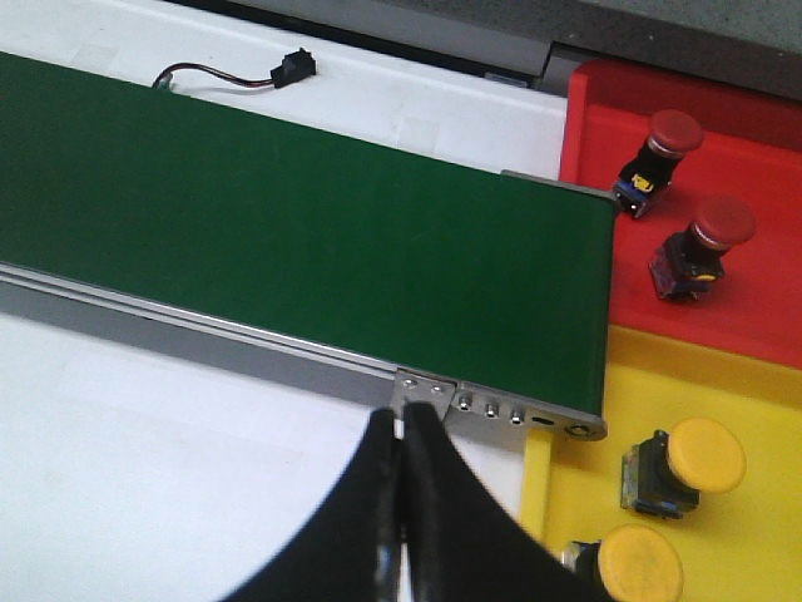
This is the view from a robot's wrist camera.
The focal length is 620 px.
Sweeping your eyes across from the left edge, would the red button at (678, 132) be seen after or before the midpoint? After.
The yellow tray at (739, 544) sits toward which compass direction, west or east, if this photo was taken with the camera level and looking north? East.
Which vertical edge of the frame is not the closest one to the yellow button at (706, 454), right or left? Left.
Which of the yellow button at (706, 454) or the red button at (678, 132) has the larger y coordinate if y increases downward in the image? The yellow button.
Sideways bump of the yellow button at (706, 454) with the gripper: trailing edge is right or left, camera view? Left.
